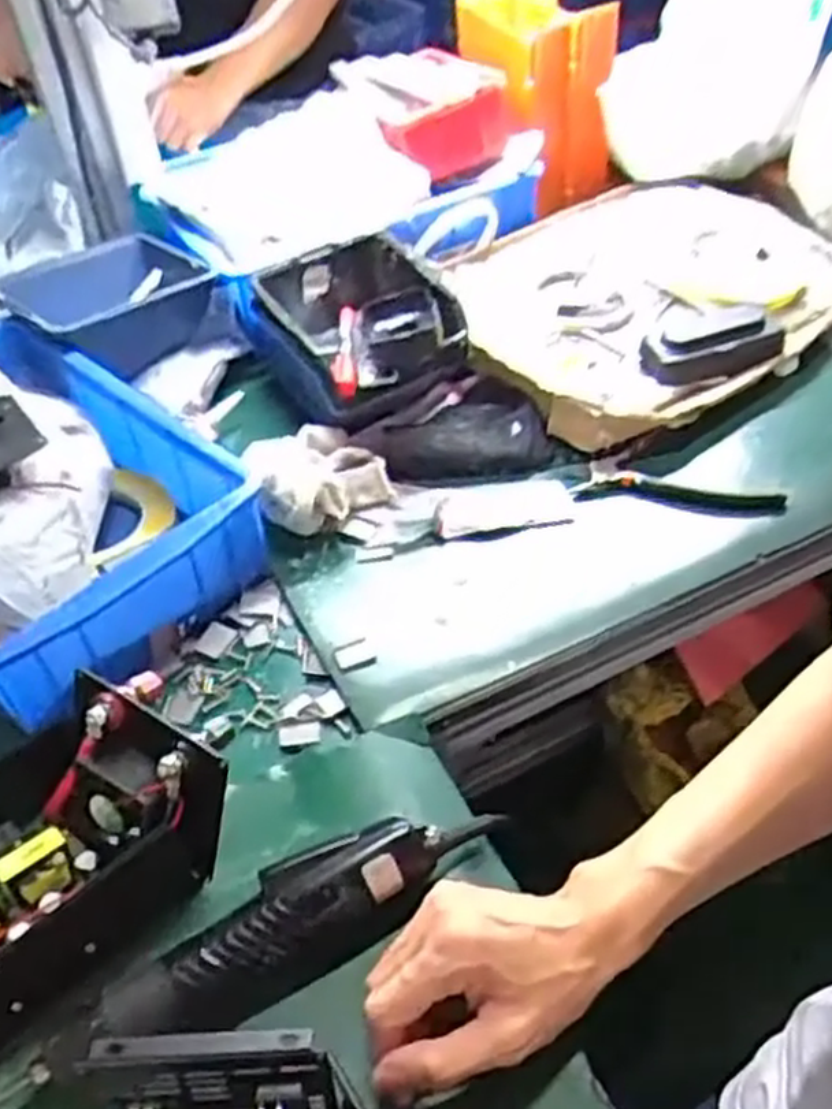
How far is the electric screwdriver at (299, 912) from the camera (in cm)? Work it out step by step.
Edge pixels: (114, 1038), (489, 814)
Actual size across the view ≈ 21.9 cm
Apparent size = √((489 - 114)² + (1038 - 814)²) = 437 px
Focal length ≈ 1010 px
Depth = focal length · actual size / apparent size = 1010 · 21.9 / 437 = 50.6 cm
